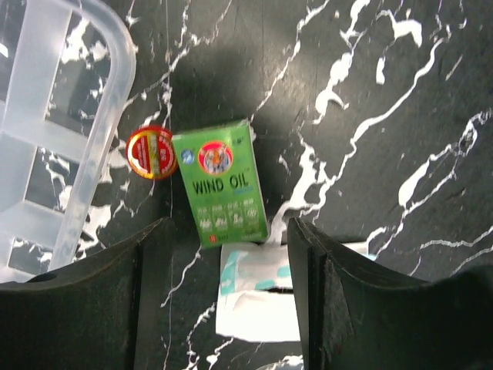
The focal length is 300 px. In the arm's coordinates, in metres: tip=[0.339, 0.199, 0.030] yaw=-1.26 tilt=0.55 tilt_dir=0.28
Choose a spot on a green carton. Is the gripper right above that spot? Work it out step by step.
Green carton: pixel (216, 158)
Going straight down, the gripper lands at: (230, 221)
Error right in the image ≈ -0.006 m
Error up in the image ≈ 0.033 m
Image right, in the arm's axes = (cos(yaw), sin(yaw)) = (cos(-1.26), sin(-1.26)) = (0.306, -0.952)
Image up, in the arm's axes = (-sin(yaw), cos(yaw)) = (0.952, 0.306)
Move = error right · image right + error up · image up = -0.006 · (0.306, -0.952) + 0.033 · (0.952, 0.306) = (0.030, 0.016) m
Goal = tip + move = (0.339, 0.199) + (0.030, 0.016) = (0.369, 0.215) m
Distance to move = √(0.030² + 0.016²) = 0.034 m
Lined up (within 0.02 m)? 0.034 ≥ 0.02, so no
